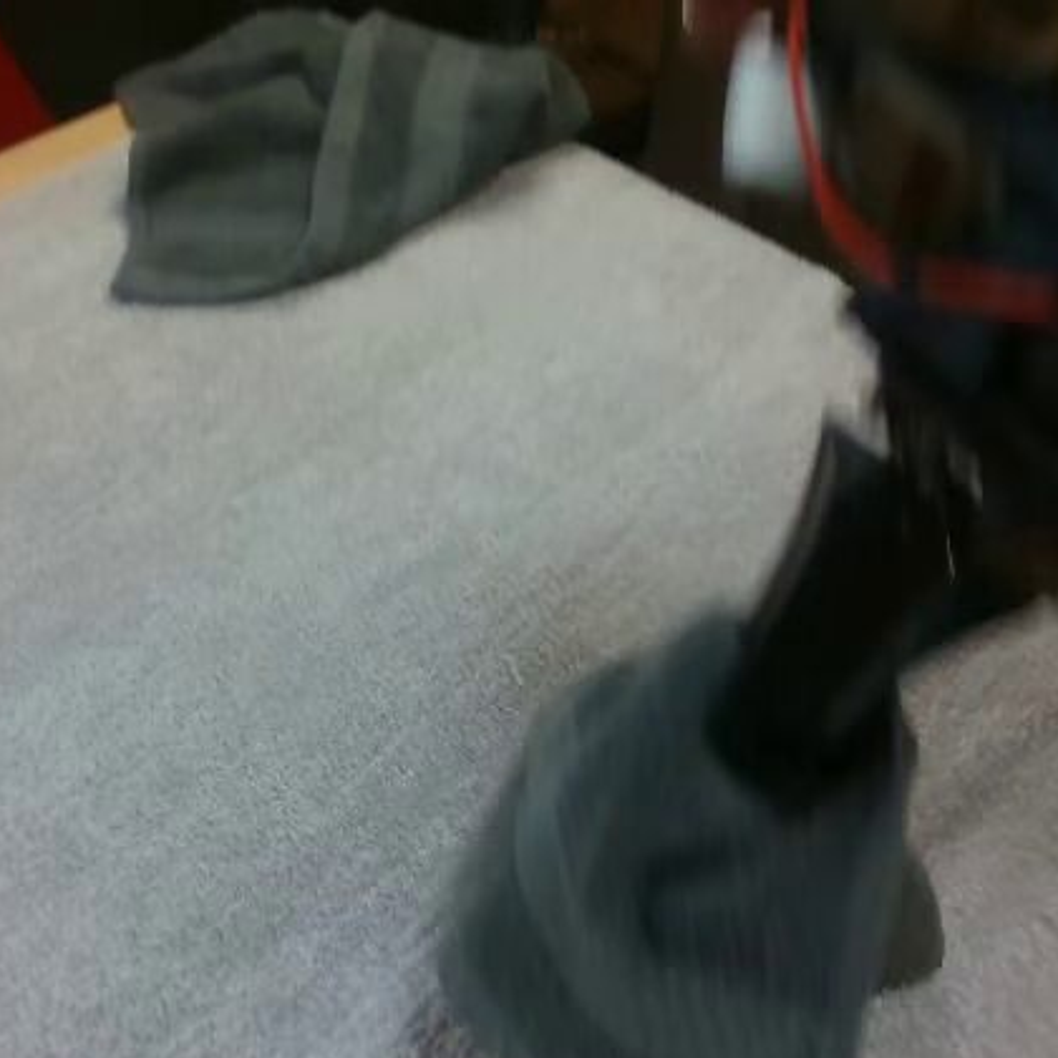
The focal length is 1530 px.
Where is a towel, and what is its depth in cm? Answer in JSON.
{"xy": [306, 137], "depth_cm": 74.2}
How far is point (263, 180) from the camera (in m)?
0.72
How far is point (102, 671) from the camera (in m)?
0.54
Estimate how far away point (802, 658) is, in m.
0.34
